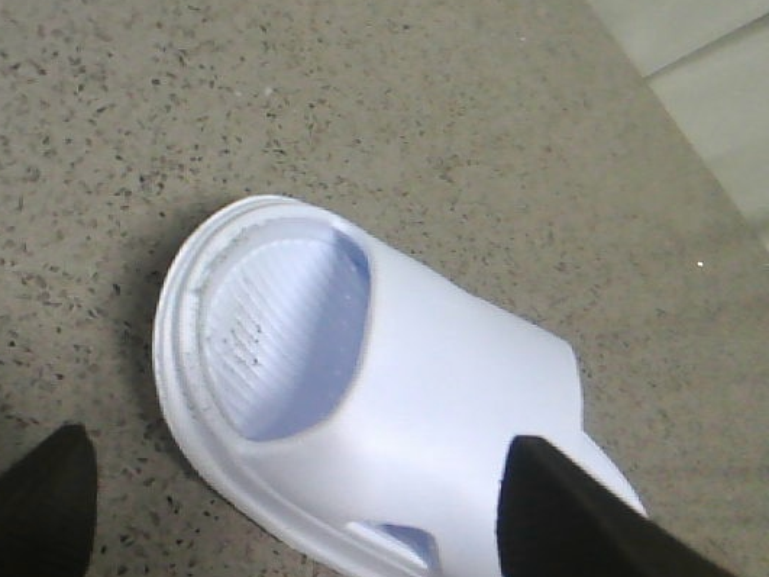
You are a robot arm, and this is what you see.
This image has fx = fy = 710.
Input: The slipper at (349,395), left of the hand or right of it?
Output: Right
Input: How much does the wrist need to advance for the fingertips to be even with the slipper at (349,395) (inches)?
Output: 2.4 in
